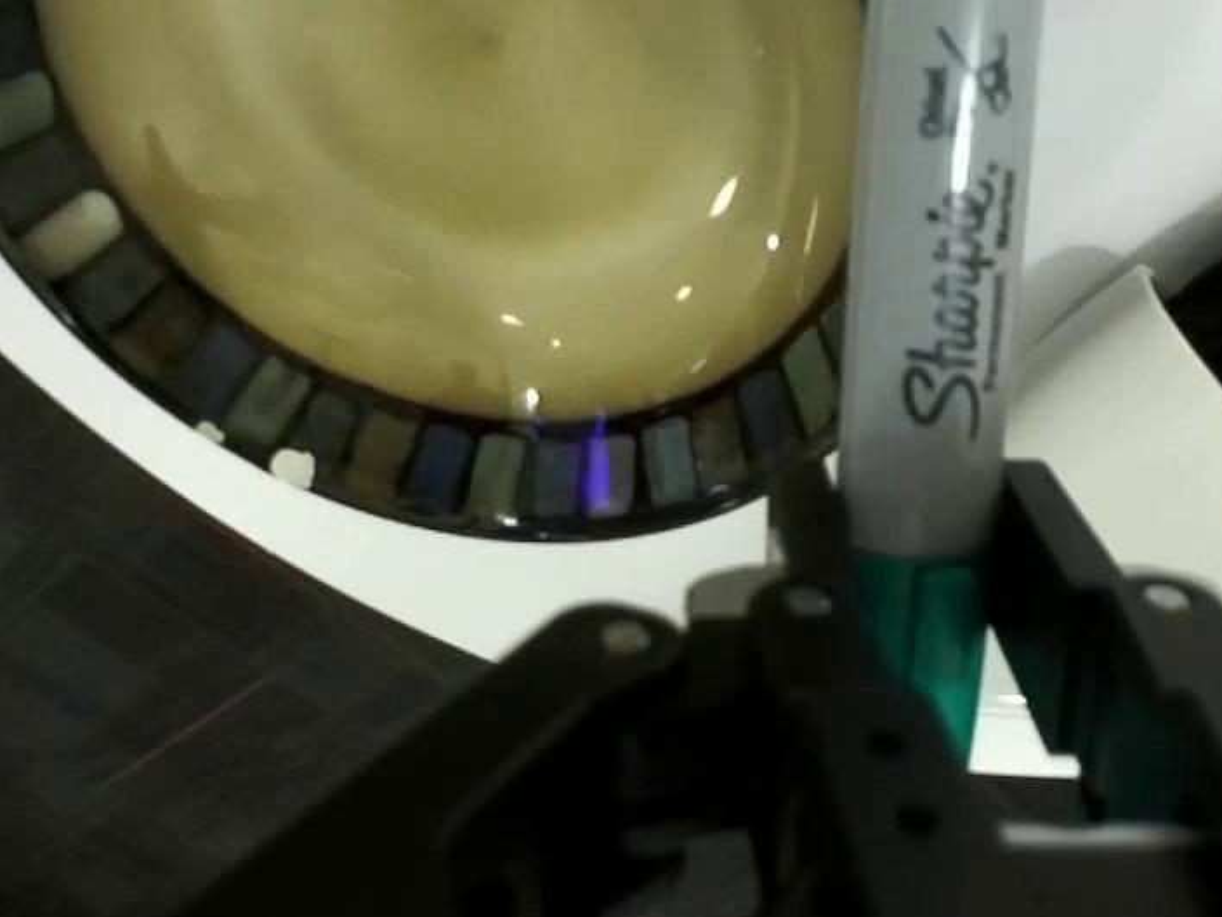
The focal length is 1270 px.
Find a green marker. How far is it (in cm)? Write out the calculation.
Location: (941, 174)
Endpoints: (848, 263), (1018, 275)
Span in pixels = sqrt((1018 - 848)**2 + (275 - 263)**2) = 170 px
Real span ~ 2.0 cm
Depth = focal length * real span / span in pixels = 1270 * 2.0 / 170 = 14.9 cm
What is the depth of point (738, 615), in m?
0.13
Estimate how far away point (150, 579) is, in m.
1.80
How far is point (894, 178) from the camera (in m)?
0.15
